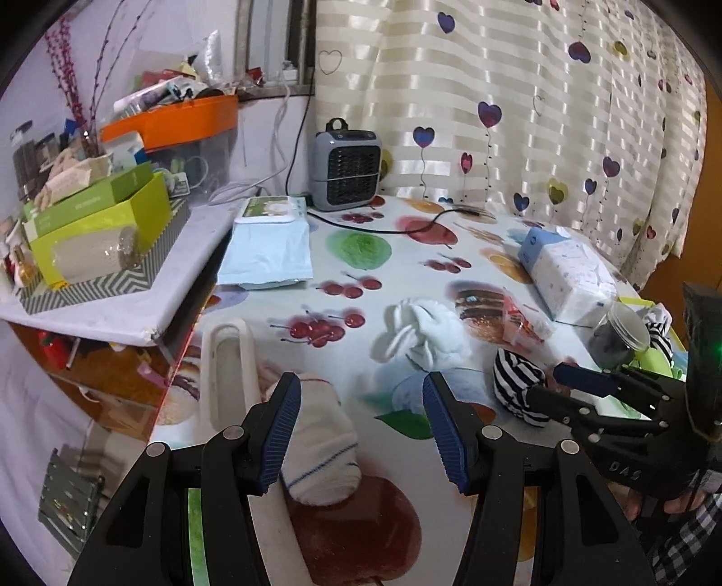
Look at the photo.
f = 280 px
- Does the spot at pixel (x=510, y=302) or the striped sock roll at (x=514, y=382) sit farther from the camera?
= spot at pixel (x=510, y=302)
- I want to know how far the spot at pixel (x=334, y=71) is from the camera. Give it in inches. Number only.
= 13.7
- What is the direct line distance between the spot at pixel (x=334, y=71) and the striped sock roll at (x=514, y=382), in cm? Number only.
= 51.7
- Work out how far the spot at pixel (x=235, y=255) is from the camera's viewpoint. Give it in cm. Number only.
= 24.1
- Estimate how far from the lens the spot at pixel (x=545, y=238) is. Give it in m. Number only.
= 0.309
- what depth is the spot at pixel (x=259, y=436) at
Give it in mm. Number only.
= 76
